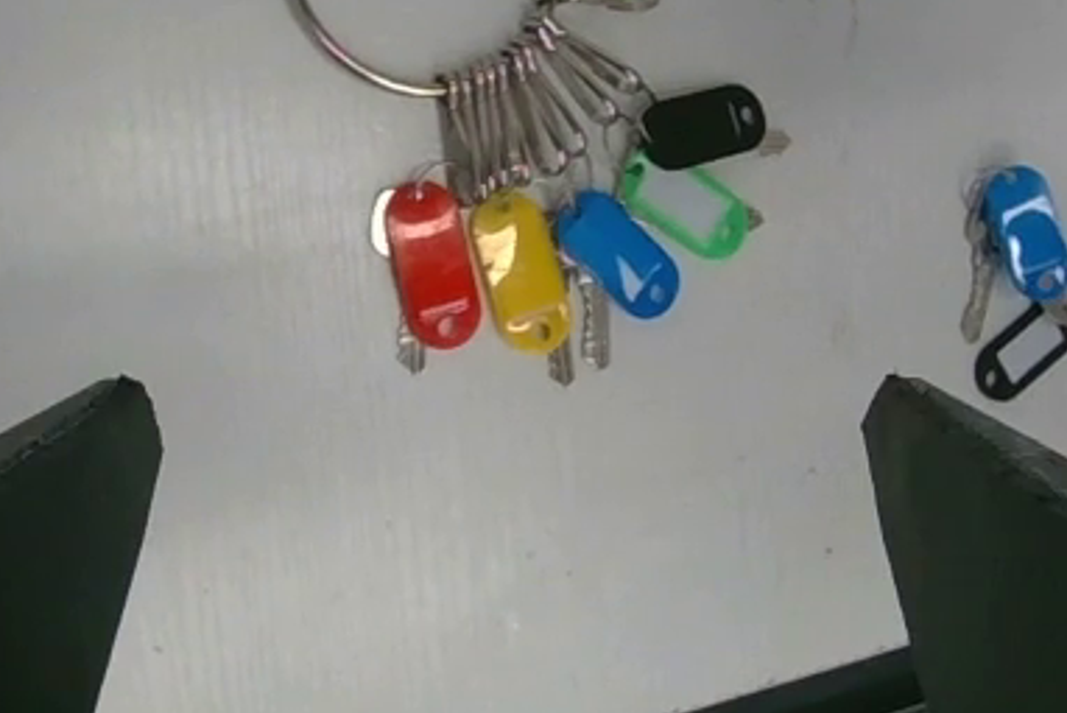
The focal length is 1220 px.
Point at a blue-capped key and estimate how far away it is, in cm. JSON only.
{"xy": [599, 236], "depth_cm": 36.1}
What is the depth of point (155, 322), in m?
0.321
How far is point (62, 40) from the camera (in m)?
0.309
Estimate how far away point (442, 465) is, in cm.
35.5
